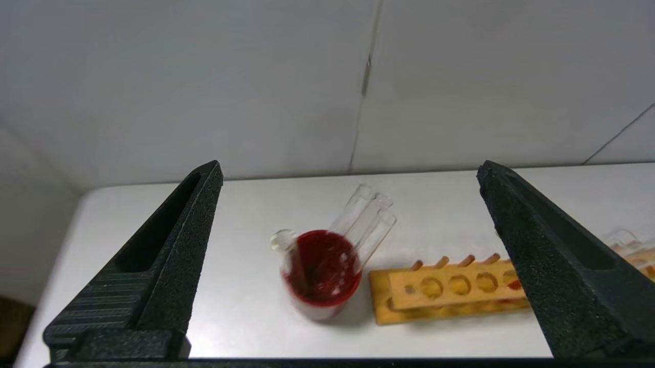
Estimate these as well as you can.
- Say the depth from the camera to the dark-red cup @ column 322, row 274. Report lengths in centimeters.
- ~39.2 cm
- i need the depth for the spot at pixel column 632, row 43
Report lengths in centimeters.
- ~35.5 cm
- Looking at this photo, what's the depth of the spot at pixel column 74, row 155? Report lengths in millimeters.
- ~428 mm
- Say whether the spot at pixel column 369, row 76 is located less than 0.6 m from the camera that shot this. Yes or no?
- yes
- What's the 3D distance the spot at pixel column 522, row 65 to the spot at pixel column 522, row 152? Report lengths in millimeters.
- ~177 mm
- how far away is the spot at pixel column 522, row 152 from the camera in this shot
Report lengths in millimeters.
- ~500 mm
